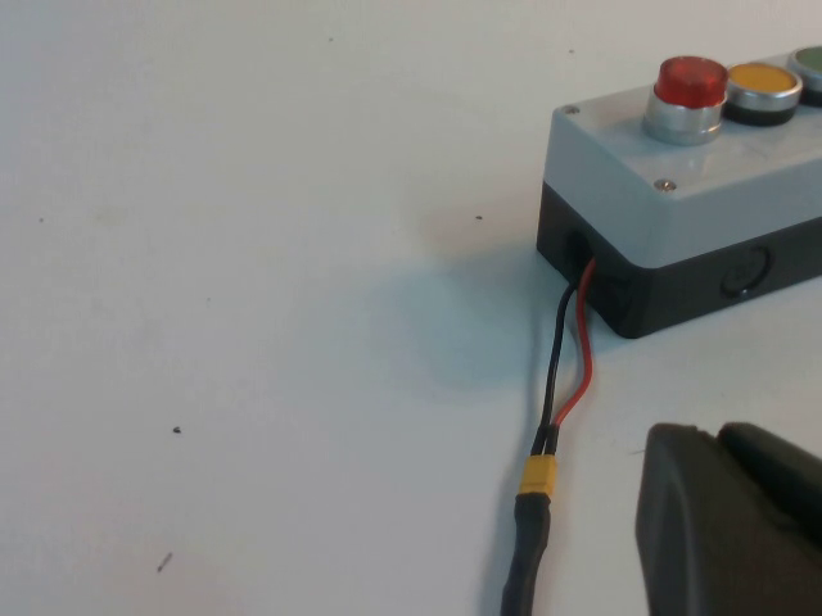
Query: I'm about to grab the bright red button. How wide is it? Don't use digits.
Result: two centimetres
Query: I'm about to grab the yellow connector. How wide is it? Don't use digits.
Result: one centimetre
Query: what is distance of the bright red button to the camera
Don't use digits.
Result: twenty-seven centimetres
